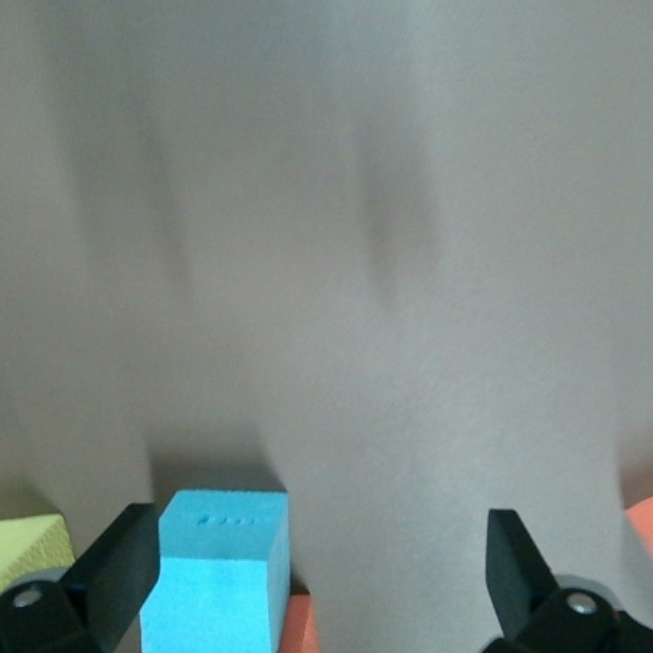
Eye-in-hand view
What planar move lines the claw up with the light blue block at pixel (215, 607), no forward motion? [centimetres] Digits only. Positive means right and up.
[-5.1, -6.4]
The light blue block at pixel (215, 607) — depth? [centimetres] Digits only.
23.7
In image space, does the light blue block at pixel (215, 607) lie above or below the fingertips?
below
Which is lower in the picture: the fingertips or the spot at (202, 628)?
the spot at (202, 628)
